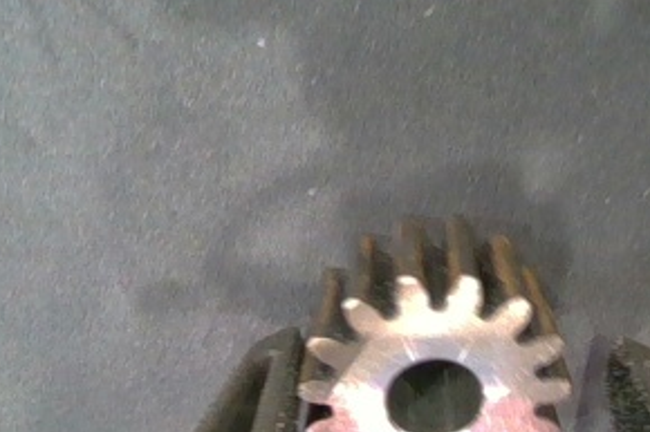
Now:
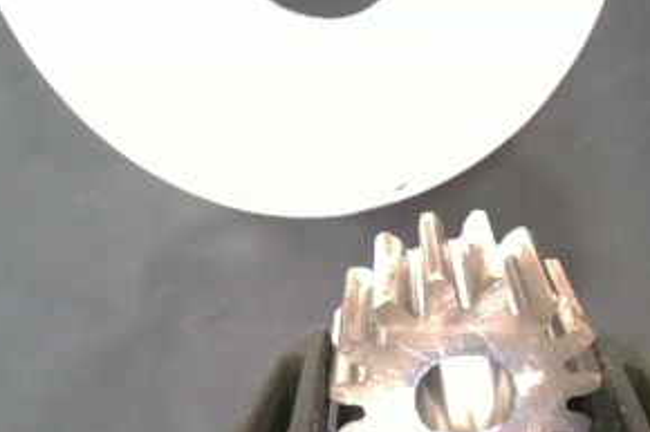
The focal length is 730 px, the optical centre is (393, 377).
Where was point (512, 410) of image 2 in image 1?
moved
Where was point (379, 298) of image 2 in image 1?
moved
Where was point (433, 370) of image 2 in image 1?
moved
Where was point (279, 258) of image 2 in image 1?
out of view
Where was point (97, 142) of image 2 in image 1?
out of view
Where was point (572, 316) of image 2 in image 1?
moved
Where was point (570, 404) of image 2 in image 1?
on the gripper
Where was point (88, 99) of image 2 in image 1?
out of view
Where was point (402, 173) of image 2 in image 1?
out of view
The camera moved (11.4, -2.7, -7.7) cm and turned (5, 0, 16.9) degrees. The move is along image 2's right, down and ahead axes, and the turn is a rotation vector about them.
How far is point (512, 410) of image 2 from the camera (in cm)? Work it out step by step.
Same point in image 1: it moved, so can't triangulate
Depth by eye ≈ 11.3 cm
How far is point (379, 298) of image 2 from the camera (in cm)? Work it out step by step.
Same point in image 1: it moved, so can't triangulate
Depth by eye ≈ 10.6 cm
